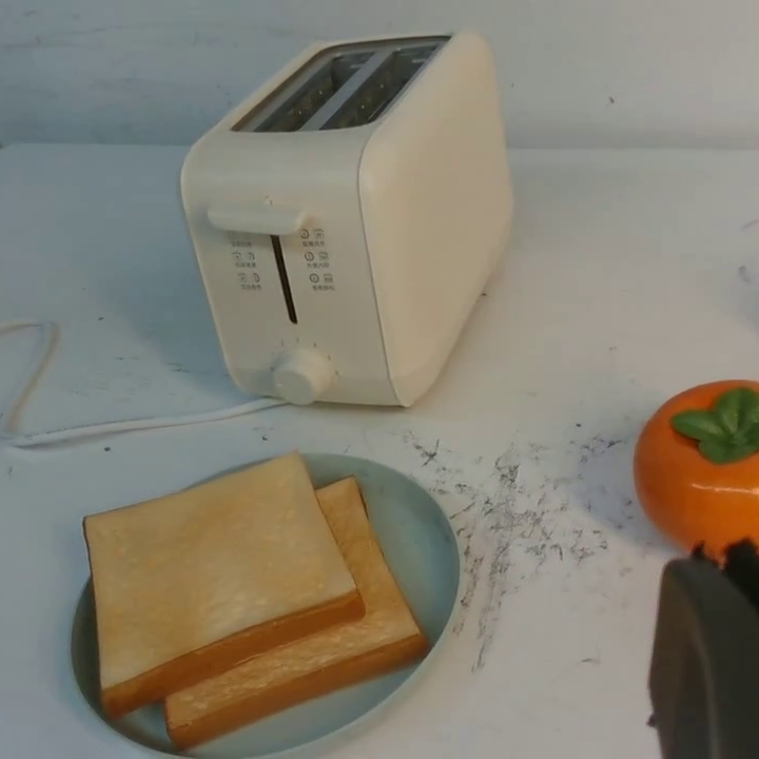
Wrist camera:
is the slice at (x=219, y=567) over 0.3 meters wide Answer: No
